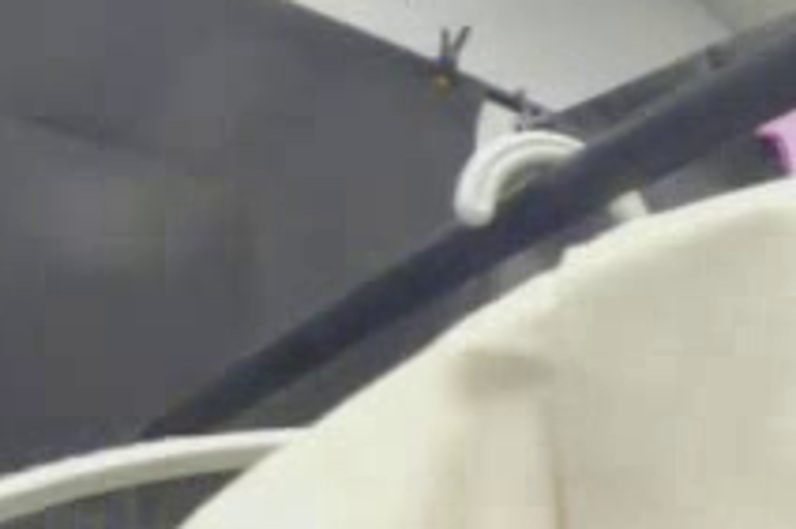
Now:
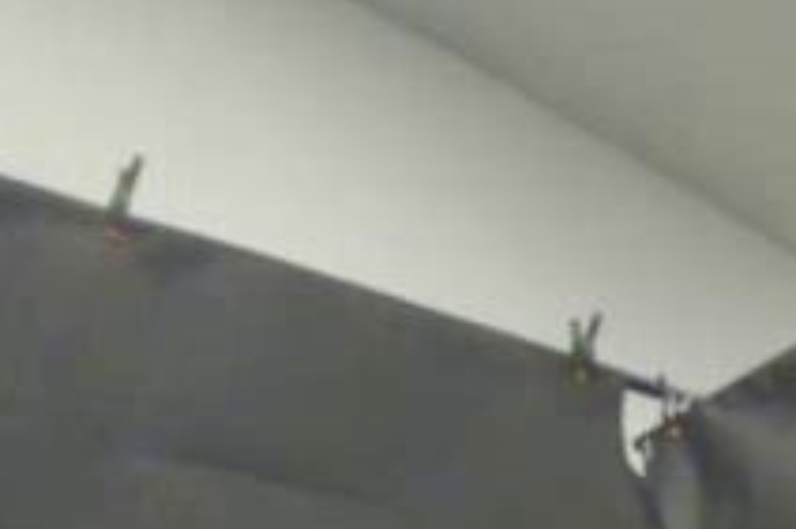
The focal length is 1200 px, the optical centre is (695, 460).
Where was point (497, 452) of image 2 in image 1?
[340, 138]
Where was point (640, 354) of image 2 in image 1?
[504, 68]
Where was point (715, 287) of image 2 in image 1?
[604, 25]
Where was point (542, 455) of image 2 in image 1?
[385, 146]
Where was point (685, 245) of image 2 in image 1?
out of view
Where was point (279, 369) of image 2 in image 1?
[136, 52]
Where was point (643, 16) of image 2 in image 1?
out of view
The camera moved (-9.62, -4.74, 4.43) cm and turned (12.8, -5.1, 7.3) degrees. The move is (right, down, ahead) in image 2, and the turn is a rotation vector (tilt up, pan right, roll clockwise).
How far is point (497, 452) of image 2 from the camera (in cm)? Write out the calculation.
Same point in image 1: (340, 138)
Lens distortion: too large to triangulate
Estimated depth: about 128.6 cm
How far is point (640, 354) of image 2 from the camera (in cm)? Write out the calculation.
Same point in image 1: (504, 68)
Lens distortion: too large to triangulate
Estimated depth: about 161.1 cm
